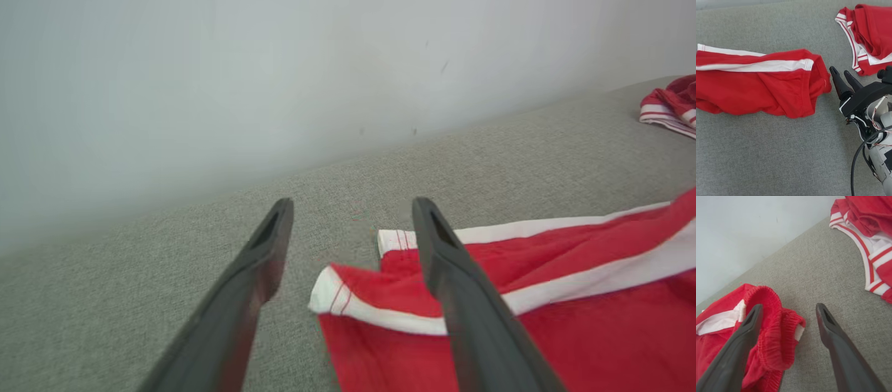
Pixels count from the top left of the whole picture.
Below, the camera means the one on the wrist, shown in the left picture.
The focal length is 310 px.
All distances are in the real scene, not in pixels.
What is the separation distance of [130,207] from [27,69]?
148 millimetres

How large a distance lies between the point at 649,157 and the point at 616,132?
1.79 inches

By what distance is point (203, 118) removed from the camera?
28.5 centimetres

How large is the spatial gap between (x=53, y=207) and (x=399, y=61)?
1.235 feet

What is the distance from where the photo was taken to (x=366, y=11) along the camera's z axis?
282mm

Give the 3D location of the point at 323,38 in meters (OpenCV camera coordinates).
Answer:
(-0.024, -0.150, 0.283)

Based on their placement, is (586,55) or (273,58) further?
(586,55)

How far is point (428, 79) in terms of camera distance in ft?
1.195

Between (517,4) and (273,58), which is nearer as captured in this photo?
(273,58)

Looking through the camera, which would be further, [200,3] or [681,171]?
[681,171]

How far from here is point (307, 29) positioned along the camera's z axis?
27.2 cm

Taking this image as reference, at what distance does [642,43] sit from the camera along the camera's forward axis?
1.602 feet

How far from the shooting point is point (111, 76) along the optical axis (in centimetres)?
23.4

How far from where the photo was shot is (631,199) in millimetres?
242

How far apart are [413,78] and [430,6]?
0.077m

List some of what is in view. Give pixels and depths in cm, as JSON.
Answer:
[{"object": "pale wall", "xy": [262, 53], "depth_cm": 27.0}]

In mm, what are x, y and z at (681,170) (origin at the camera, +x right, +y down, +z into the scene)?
(305, -23, 262)

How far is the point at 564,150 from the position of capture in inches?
11.58
